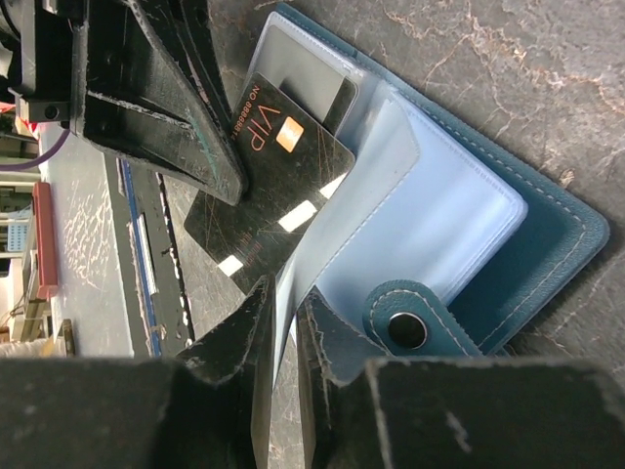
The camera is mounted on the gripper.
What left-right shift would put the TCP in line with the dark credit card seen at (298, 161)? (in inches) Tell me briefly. Around 0.2 inches to the right.
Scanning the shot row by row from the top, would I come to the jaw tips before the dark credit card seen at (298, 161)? No.
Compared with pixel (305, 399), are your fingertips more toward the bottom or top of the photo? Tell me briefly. The fingertips are nearer the top of the photo than pixel (305, 399).
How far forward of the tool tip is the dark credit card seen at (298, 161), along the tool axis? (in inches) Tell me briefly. 1.5 inches forward.
